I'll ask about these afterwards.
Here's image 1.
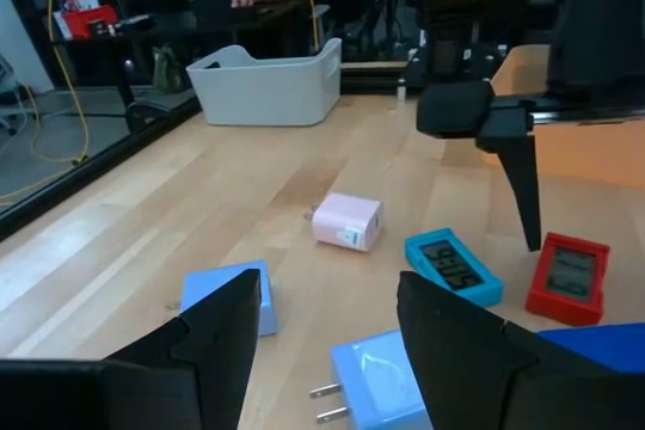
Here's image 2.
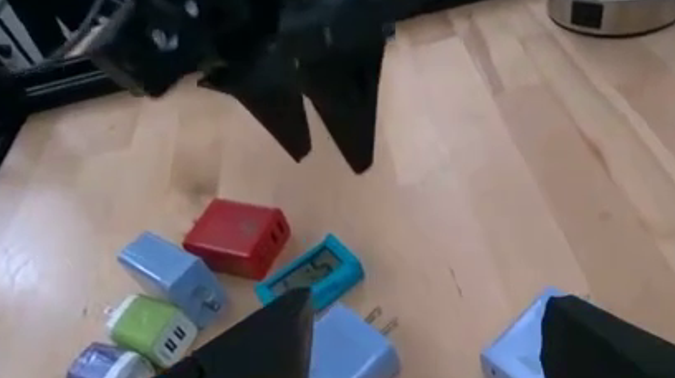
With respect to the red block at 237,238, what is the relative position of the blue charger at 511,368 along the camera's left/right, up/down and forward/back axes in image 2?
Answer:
Right 15.8 centimeters, down 6.0 centimeters, back 9.5 centimeters
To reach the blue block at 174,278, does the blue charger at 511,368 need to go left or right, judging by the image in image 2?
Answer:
Left
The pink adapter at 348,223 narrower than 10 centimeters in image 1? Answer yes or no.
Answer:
Yes
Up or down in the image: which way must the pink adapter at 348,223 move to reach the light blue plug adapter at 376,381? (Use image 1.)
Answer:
Down
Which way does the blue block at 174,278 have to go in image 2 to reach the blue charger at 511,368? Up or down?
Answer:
Down
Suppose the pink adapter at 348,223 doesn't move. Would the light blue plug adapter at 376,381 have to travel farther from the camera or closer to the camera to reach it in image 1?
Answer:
Farther
